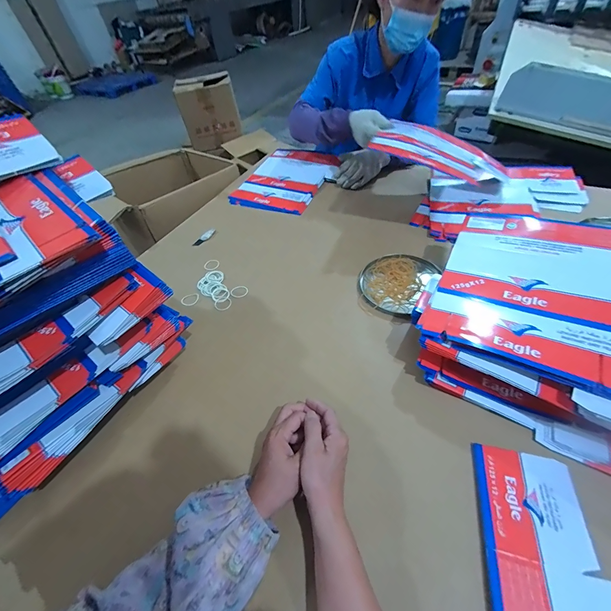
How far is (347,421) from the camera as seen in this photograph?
477mm

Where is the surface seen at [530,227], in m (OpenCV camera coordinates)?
(0.387, -0.133, 0.506)

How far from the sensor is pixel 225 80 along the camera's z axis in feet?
6.00

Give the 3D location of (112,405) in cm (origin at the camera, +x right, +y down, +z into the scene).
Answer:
(-27.9, 14.4, 42.5)

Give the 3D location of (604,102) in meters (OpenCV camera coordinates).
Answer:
(1.352, -0.916, 1.331)

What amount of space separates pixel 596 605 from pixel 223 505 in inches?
15.32

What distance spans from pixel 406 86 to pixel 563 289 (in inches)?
31.82

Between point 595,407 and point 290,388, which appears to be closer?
point 595,407

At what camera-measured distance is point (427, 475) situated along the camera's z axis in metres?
0.38

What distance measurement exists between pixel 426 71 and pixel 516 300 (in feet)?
2.68

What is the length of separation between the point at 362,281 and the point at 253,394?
34.9cm

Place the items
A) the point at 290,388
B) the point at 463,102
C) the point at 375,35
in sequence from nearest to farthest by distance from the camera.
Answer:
the point at 290,388 → the point at 375,35 → the point at 463,102

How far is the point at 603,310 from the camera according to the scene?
1.316 feet

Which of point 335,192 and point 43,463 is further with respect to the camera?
point 335,192

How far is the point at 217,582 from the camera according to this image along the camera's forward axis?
287mm

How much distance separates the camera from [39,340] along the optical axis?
352 millimetres

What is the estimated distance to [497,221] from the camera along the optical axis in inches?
21.00

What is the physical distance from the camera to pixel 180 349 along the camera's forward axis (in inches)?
20.20

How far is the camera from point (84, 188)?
0.49 meters

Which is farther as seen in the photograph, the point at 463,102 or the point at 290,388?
the point at 463,102

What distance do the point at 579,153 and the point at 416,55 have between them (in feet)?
5.40

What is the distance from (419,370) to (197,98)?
2.00 m

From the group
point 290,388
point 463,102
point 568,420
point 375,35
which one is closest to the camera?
point 568,420
